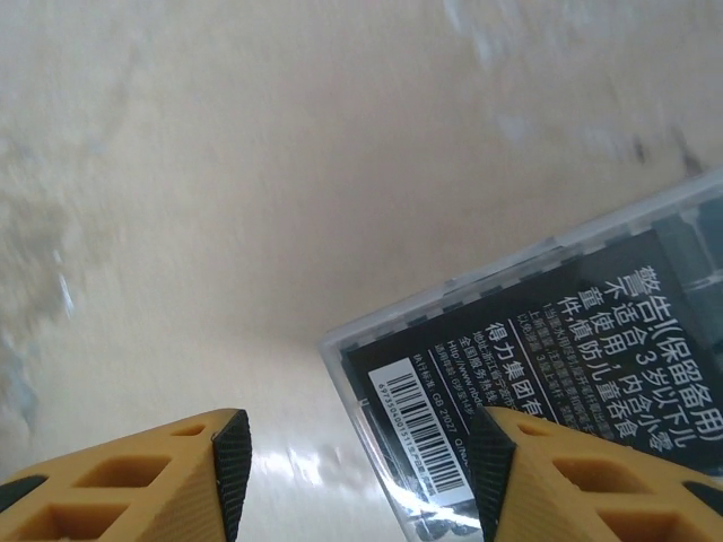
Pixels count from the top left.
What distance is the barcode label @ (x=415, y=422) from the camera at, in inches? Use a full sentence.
From the viewpoint of this photo, the barcode label @ (x=415, y=422) is 4.0 inches away.

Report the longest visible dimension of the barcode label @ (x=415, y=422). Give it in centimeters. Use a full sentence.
The real-world length of the barcode label @ (x=415, y=422) comes to approximately 3.6 centimeters.

